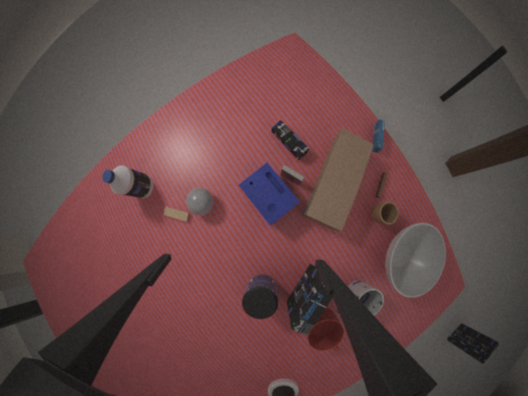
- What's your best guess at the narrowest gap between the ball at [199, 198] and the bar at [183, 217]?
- 0.02 m
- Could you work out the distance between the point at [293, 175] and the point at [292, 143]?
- 0.09 m
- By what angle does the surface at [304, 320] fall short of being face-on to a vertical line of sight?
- 1 deg
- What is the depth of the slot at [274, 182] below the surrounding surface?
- 0.01 m
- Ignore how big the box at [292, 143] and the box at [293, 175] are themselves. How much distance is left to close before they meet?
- 0.04 m
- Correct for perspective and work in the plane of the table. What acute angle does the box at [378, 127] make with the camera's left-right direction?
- 77 deg
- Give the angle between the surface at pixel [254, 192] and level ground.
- 0 deg
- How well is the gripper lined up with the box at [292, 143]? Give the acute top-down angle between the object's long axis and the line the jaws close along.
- 48 deg
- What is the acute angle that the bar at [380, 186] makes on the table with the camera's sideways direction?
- 67 deg
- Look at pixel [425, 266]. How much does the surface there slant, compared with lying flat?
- 56 deg
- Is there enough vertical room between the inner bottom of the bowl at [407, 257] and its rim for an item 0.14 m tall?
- No
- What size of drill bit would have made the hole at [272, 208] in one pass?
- 0.02 m
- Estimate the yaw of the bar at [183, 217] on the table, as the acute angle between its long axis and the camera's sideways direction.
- 14 deg
